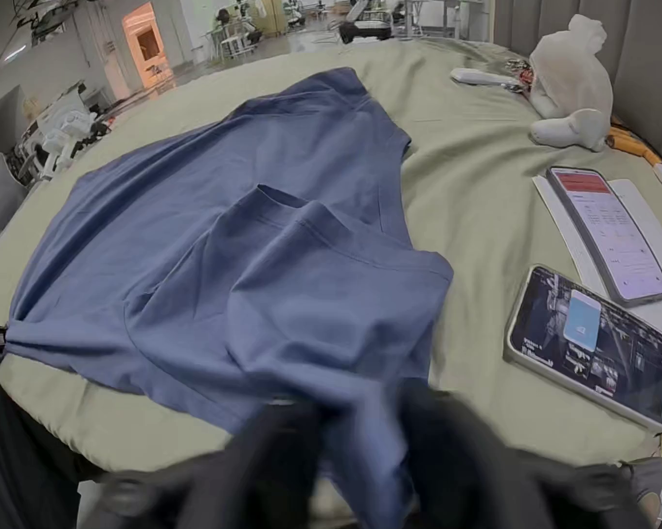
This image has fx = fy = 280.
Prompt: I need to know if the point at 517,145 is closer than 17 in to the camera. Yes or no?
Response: Yes.

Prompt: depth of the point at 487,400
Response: 118 mm.

